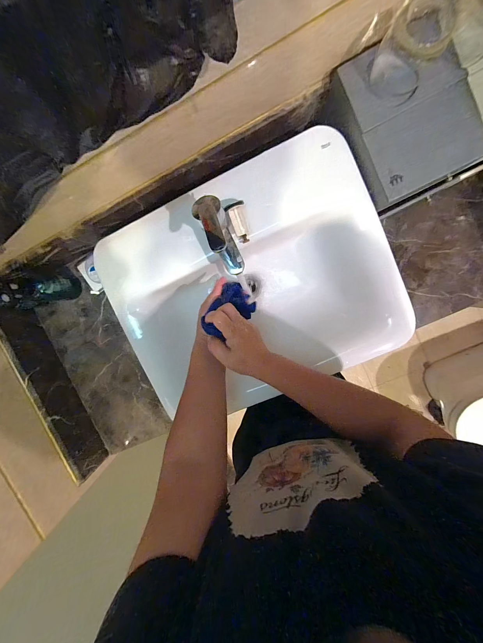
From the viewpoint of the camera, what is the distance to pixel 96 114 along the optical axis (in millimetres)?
217

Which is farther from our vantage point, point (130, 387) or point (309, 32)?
point (130, 387)

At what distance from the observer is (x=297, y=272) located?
21.66 inches

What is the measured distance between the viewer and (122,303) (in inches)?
19.49

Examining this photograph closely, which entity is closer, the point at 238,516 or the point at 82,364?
the point at 238,516

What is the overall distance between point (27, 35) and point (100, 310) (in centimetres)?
52.1

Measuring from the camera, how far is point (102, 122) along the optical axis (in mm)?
224

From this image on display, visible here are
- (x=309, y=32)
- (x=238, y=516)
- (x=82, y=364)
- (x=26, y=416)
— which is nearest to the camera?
(x=238, y=516)

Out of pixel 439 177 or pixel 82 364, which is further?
pixel 82 364

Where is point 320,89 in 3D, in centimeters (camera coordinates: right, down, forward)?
(13.7, -40.5, 41.7)

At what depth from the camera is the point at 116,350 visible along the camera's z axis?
61.6cm

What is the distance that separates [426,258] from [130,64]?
0.603 meters

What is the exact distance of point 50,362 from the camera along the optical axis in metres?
0.593

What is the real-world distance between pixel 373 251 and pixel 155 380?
510 mm

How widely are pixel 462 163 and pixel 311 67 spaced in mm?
292

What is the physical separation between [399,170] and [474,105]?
0.137m

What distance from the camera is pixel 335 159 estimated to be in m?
0.428

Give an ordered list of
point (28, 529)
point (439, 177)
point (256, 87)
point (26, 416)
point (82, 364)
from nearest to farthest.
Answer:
point (256, 87) < point (439, 177) < point (28, 529) < point (26, 416) < point (82, 364)

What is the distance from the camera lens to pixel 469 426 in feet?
3.326

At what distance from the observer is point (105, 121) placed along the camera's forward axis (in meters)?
0.225

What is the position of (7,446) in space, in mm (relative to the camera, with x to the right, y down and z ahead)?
(-458, 245, 469)

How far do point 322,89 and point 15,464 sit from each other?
0.904 meters

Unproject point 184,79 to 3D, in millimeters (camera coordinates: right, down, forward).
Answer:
(-56, -239, 236)
